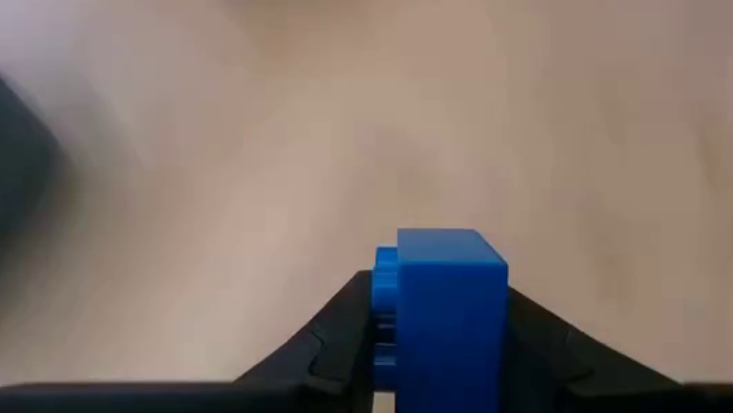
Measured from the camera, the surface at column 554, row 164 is 209 millimetres away.
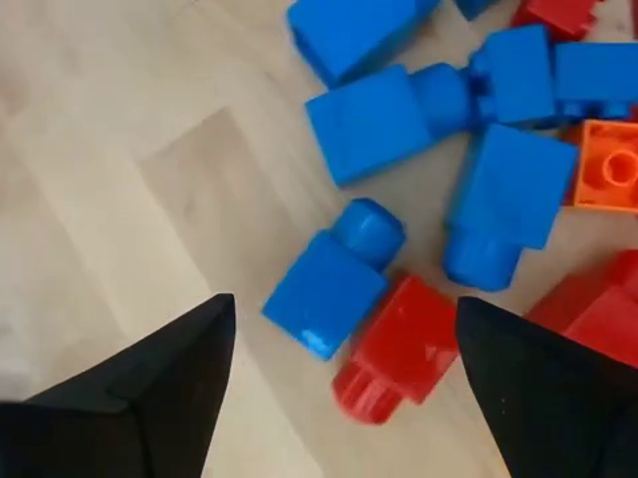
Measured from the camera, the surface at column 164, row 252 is 196 millimetres away.
